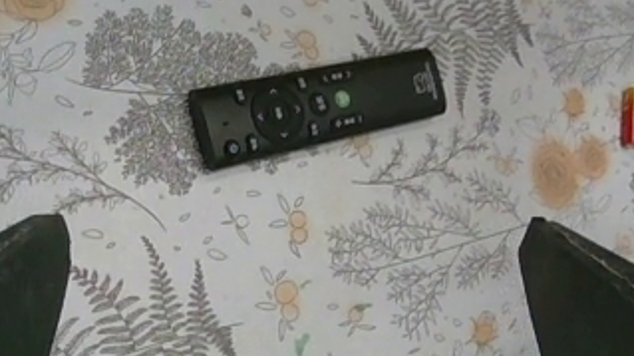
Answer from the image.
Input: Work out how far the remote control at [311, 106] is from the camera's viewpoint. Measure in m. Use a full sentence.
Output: In camera coordinates, the remote control at [311, 106] has a depth of 0.392m.
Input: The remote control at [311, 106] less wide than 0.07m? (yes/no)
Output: Yes.
